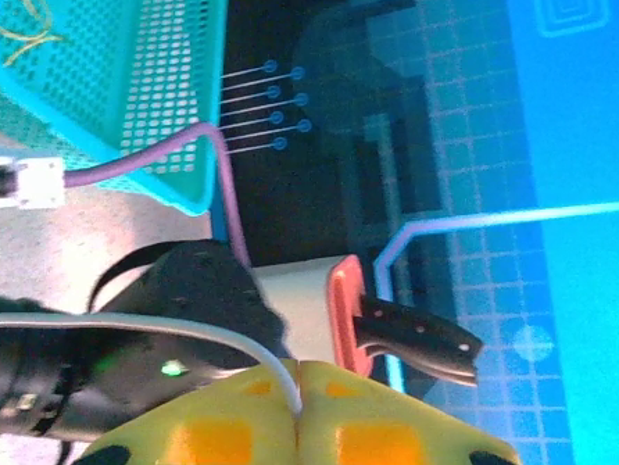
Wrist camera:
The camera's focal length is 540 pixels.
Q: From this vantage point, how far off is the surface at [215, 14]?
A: about 56.5 cm
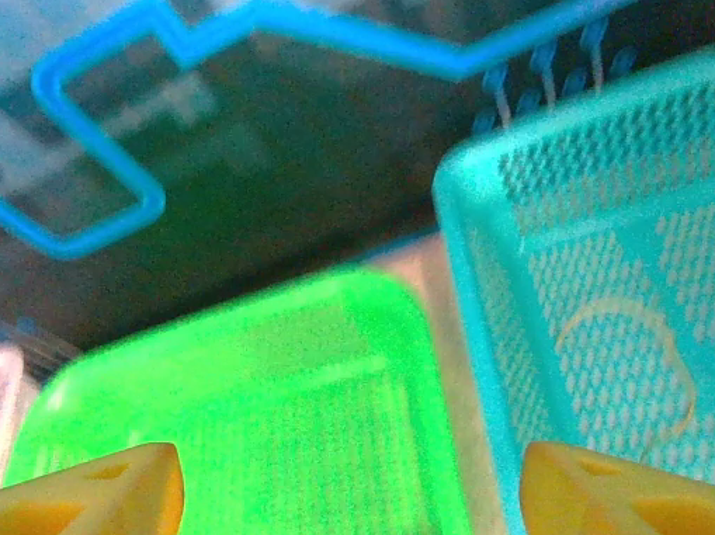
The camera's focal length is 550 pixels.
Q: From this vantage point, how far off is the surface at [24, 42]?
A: about 33.8 cm
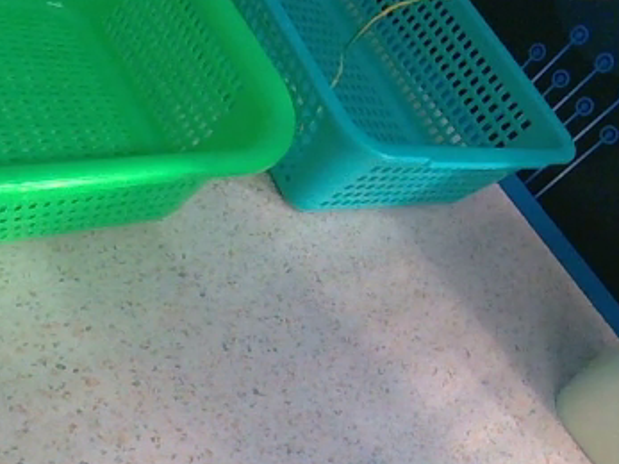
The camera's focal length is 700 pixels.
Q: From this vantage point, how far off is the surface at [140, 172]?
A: about 31.5 cm
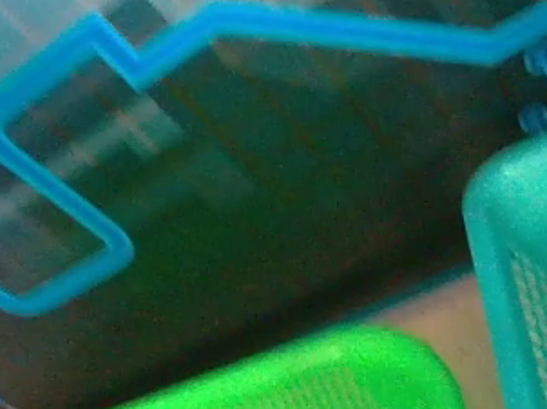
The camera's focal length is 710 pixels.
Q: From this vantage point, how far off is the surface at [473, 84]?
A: about 41.0 cm
